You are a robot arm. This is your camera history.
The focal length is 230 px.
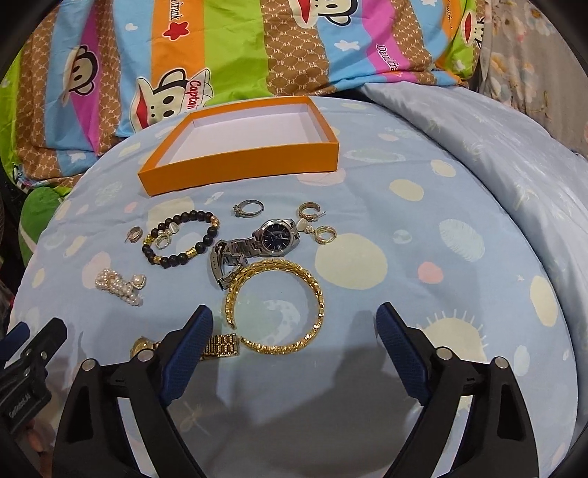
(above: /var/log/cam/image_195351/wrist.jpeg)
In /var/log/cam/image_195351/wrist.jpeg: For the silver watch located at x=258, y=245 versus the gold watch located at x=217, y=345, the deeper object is the silver watch.
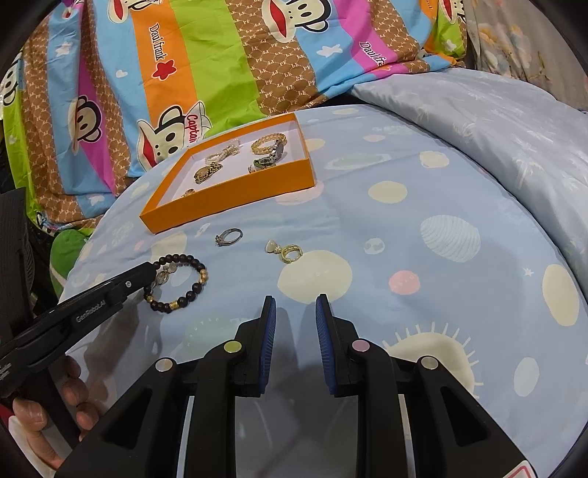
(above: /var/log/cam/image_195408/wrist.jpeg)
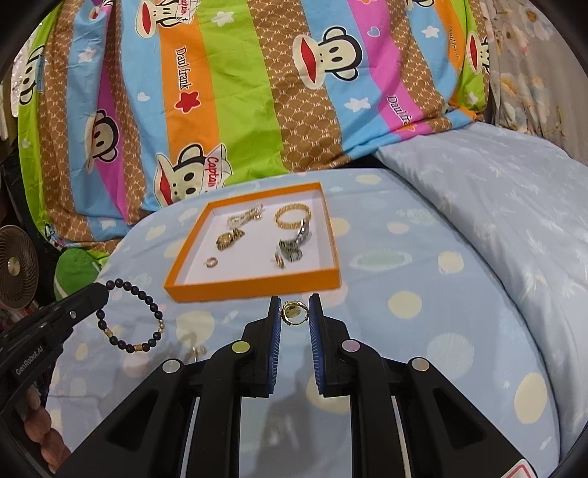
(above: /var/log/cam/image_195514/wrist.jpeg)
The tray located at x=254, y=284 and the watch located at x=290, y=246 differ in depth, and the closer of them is the tray.
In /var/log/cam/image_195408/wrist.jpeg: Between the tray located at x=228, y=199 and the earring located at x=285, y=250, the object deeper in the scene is the tray.
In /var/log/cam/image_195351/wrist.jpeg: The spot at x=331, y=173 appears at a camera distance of 0.21 metres.
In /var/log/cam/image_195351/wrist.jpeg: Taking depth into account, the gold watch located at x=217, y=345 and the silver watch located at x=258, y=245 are 0.07 metres apart.
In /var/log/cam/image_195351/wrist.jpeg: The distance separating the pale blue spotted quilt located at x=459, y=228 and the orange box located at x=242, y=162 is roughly 0.21 metres.
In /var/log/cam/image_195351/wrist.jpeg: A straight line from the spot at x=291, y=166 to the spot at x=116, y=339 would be 0.21 metres long.
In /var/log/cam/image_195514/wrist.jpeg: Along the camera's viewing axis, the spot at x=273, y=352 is 0.08 metres out.
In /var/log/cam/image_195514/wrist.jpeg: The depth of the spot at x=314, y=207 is 0.37 metres.
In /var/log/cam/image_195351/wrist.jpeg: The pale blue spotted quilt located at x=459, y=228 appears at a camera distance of 0.16 metres.
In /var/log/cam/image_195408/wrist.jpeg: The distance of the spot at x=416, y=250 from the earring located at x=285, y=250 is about 0.10 metres.
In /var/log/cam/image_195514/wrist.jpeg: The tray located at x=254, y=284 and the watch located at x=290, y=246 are 0.08 metres apart.
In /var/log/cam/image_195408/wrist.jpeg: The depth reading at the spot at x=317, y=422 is 0.09 metres.
